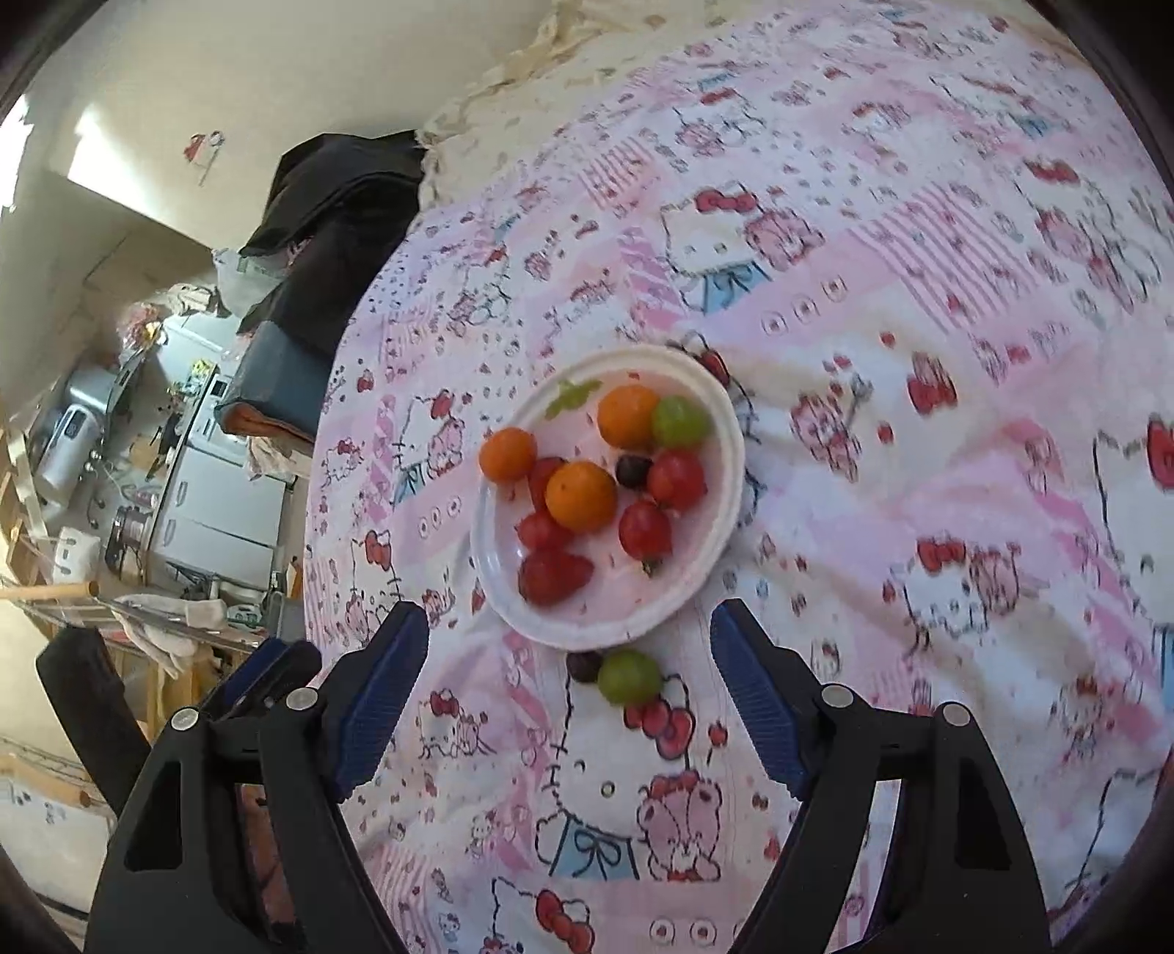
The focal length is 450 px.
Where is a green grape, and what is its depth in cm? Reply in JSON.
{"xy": [681, 420], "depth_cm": 24.5}
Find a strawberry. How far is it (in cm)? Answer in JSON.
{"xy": [552, 577], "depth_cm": 26.8}
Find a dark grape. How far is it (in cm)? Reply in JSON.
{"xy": [584, 666], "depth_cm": 23.8}
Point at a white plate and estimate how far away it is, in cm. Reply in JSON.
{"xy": [723, 514], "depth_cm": 22.0}
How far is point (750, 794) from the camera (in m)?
0.159
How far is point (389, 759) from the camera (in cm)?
30.9
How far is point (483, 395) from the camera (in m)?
0.401
